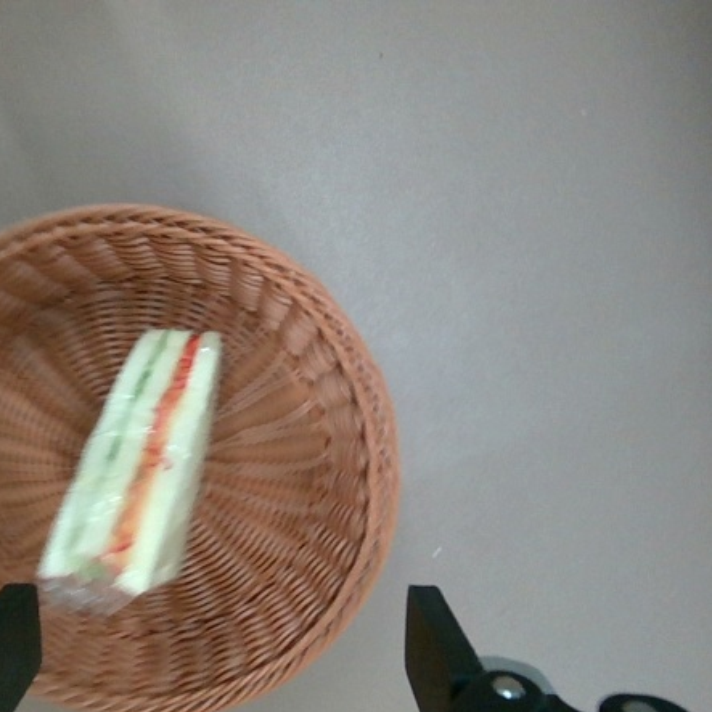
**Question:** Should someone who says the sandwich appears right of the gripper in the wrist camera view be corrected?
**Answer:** Yes.

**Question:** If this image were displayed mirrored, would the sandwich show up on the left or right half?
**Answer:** Right.

